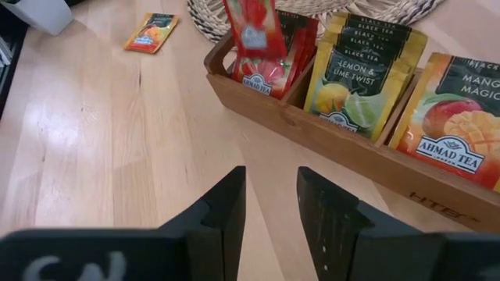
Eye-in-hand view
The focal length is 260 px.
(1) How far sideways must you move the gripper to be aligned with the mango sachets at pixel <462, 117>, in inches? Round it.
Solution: right 5
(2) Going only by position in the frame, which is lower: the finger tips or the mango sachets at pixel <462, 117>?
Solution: the finger tips
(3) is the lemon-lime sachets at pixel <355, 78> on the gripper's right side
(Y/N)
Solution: Y
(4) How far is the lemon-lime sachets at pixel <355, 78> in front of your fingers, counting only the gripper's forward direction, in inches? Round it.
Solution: 4
